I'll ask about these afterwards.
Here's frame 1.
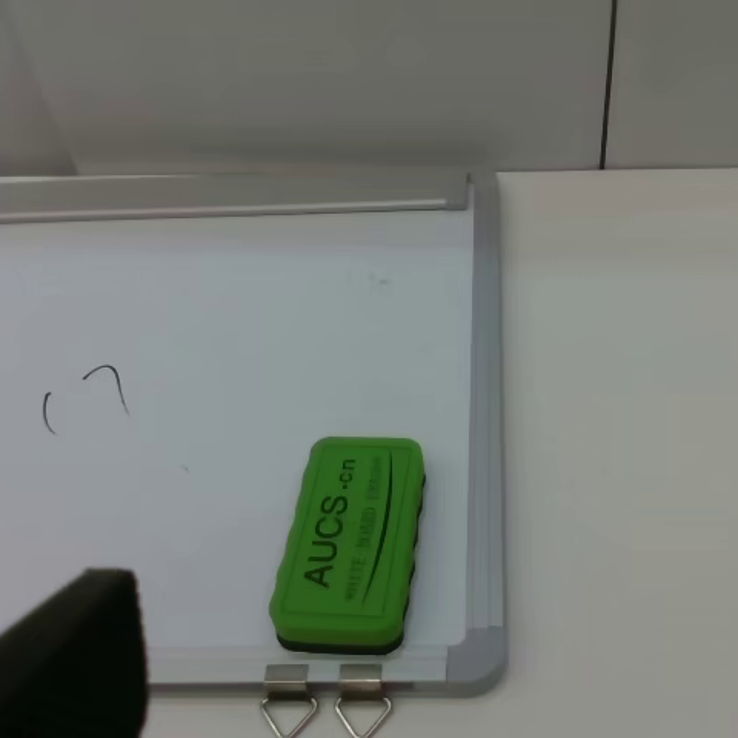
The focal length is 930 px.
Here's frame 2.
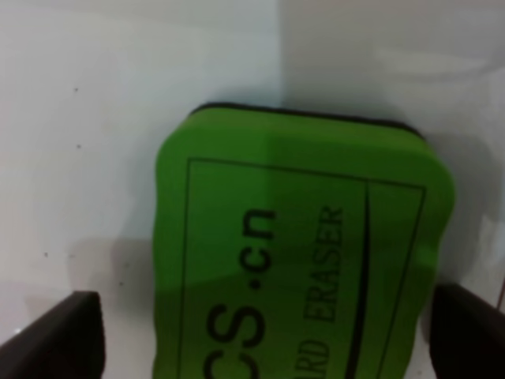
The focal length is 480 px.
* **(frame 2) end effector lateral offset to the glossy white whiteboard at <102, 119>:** Left: 4 cm.
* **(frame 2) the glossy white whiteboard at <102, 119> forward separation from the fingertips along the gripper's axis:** 2 cm.
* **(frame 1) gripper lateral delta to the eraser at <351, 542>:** Left: 3 cm.
